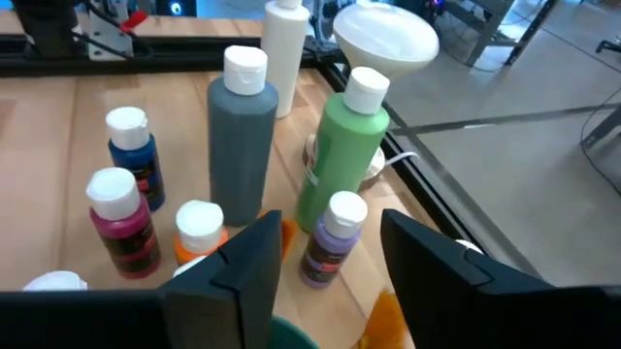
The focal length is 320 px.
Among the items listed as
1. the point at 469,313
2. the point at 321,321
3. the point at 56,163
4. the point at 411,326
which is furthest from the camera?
the point at 56,163

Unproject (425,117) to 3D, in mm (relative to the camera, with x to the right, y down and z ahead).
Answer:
(780, -359, 2106)

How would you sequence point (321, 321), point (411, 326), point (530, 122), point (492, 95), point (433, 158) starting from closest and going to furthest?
point (411, 326), point (321, 321), point (433, 158), point (530, 122), point (492, 95)

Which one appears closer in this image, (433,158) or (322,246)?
(322,246)

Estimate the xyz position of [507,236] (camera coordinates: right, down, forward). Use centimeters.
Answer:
(97.5, 31.7, 153.3)

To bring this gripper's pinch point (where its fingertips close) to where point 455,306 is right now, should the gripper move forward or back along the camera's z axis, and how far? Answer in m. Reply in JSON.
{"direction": "back", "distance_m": 0.044}

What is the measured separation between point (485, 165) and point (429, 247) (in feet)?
6.863

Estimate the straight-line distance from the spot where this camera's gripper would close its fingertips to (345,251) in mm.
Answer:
129

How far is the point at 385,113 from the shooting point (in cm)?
23.5

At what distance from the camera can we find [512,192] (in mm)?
1775

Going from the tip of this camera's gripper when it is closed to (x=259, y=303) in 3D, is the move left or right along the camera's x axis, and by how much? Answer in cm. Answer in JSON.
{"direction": "left", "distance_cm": 2.2}

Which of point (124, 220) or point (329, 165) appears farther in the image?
point (329, 165)

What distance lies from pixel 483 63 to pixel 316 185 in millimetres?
3359

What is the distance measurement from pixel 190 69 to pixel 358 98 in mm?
335

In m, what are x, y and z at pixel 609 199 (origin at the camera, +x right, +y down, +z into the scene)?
(1.847, 0.171, 1.917)

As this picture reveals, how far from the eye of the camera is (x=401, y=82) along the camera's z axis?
2373mm

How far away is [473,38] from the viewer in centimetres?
290.2

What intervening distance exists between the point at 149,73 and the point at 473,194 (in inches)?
66.51

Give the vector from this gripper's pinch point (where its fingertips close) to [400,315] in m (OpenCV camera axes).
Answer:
(0.020, 0.030, -0.003)

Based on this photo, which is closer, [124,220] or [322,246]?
[124,220]

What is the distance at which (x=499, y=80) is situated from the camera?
9.119 feet

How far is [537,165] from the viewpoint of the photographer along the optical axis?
79.09 inches

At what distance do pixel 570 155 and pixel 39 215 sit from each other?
110.43 inches

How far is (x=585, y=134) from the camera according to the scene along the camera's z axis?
7.966 ft

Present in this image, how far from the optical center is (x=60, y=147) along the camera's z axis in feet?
1.051

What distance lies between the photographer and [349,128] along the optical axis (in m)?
0.217

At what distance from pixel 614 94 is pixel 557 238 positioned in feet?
8.405
